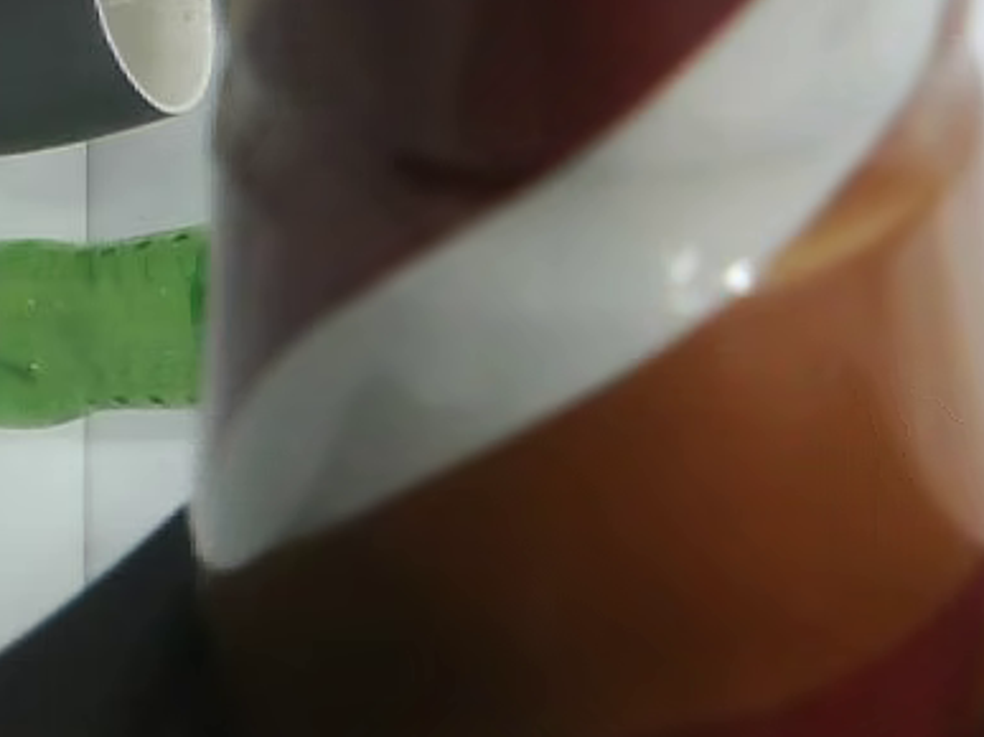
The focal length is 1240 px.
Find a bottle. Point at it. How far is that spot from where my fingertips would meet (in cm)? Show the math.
Where the fingertips would meet: at (631, 533), depth ≈ 12.1 cm
Bottle: at (31, 331), depth ≈ 38.4 cm
Ahead = object depth - fingertip depth = 38.4 - 12.1 = 26.3 cm
Right of the fingertips ≈ -18.6 cm
Down from the fingertips ≈ -0.7 cm
Total distance = sqrt(ahead^2 + right^2 + down^2) = sqrt(26.3^2 + (-18.6)^2 + (-0.7)^2) = 32.2 cm
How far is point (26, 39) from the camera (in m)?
0.351
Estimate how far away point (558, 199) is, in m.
0.067
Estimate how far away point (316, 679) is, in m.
0.074
